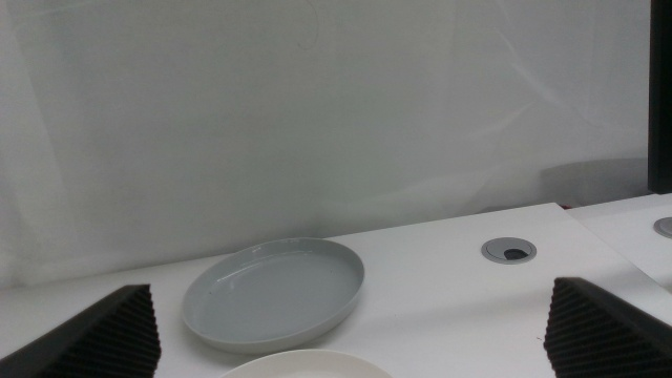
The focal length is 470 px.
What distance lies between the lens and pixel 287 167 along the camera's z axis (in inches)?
23.47

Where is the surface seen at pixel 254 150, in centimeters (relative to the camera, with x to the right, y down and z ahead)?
(-10.0, -4.6, 58.3)

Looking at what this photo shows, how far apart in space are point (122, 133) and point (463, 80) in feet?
1.367

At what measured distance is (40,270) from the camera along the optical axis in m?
0.610

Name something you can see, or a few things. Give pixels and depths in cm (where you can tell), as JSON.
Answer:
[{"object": "grey bowl", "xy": [275, 291], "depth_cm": 50.6}, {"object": "round grey cable grommet", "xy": [508, 249]}]

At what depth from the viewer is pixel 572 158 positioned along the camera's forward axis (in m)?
0.658

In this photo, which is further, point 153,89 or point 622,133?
point 622,133

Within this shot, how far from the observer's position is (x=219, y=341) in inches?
16.08

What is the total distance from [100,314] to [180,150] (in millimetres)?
503

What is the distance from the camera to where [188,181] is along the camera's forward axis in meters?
0.585

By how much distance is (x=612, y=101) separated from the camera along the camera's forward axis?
638mm

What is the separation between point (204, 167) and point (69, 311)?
221 mm

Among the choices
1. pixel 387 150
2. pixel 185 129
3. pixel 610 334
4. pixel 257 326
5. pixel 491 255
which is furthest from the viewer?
pixel 387 150

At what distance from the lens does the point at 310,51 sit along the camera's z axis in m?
0.553

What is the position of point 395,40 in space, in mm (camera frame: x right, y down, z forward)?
(70, -174, 563)

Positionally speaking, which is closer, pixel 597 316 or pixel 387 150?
pixel 597 316

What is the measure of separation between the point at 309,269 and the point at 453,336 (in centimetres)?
19.1

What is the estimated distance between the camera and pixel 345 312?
1.412ft
